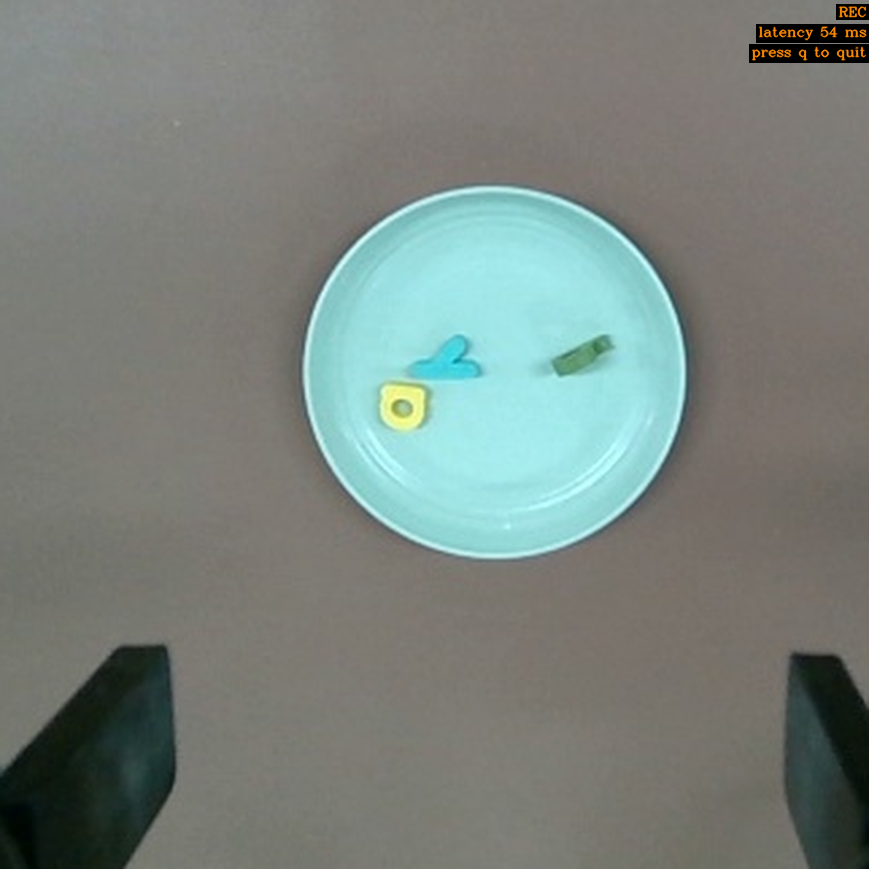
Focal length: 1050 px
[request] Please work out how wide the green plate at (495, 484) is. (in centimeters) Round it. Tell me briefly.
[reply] 20 cm, roughly.
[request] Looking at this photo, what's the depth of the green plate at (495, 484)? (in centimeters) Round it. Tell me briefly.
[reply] 57 cm, roughly.
